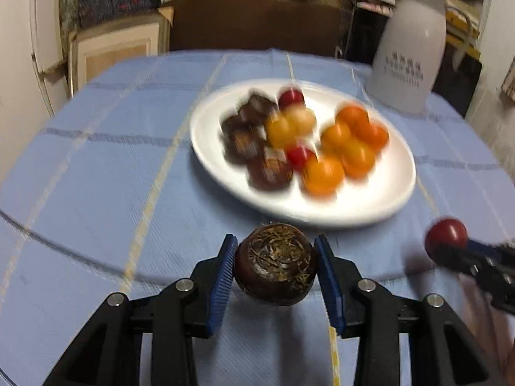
[request] In this wrist-camera image, is the tall white jug closer to the camera than the blue checked cloth at (x=98, y=176) or farther from it?
[reply] Farther.
[request] The tall white jug stays where it is. Does the plum need to move up or down in the image to get there?
[reply] Up.
[request] Is the dark brown chestnut narrow enough to fit between fingers that open to 2 centimeters? Yes or no?
[reply] No.
[request] In the wrist camera image, does the dark brown chestnut need to be moved right or left to be at the blue checked cloth at (x=98, y=176)?
[reply] Left.
[request] To place the dark brown chestnut at the tall white jug, which direction across the image would it travel, left or right?
[reply] Right.
[request] When the blue checked cloth at (x=98, y=176) is moved to the plum, does it go right or left in the photo?
[reply] Right.
